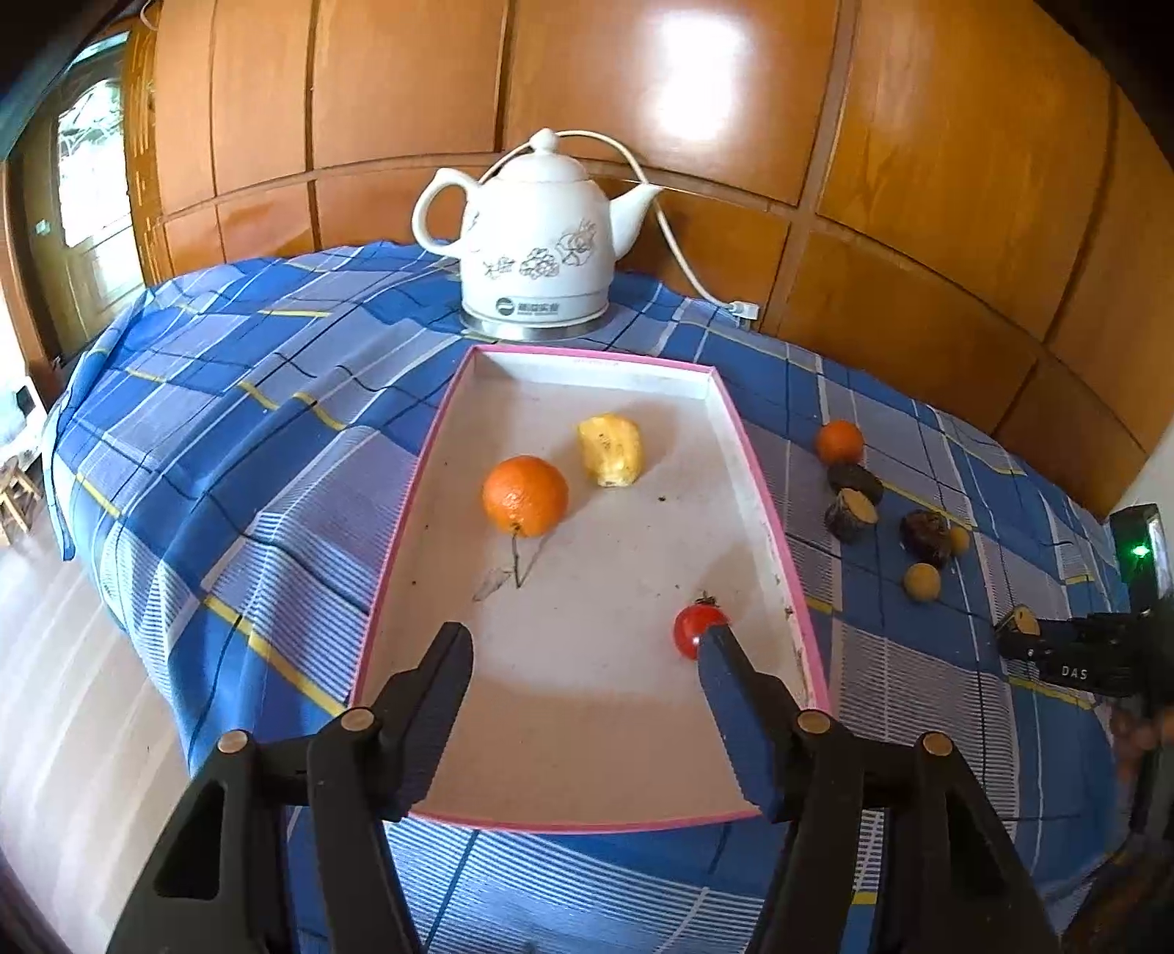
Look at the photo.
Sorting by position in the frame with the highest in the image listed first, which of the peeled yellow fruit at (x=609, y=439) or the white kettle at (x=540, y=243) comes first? The white kettle.
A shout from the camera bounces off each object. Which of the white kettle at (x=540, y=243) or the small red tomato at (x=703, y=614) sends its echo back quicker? The small red tomato.
